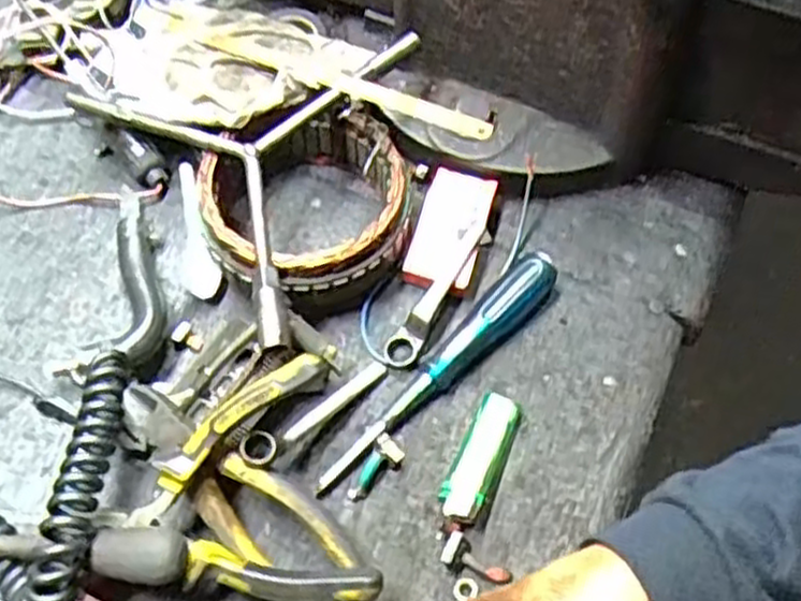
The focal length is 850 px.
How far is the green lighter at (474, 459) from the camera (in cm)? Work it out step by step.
Opposite edges: (504, 395), (454, 521)
True size parallel to the image plane ≈ 7.9 cm
Size in the image = sqrt((504 - 454)^2 + (521 - 395)^2) = 136 px
Distance = focal length * true size / size in the image = 850 * 7.9 / 136 = 49.4 cm
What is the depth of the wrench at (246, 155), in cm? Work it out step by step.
Opposite edges: (67, 99), (418, 39)
True size parallel to the image plane ≈ 21.1 cm
Size in the image = sqrt((418 - 67)^2 + (99 - 39)^2) = 356 px
Distance = focal length * true size / size in the image = 850 * 21.1 / 356 = 50.4 cm
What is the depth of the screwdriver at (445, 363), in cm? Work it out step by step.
Opposite edges: (552, 260), (317, 495)
True size parallel to the image plane ≈ 20.0 cm
Size in the image = sqrt((552 - 317)^2 + (495 - 260)^2) = 332 px
Distance = focal length * true size / size in the image = 850 * 20.0 / 332 = 51.2 cm
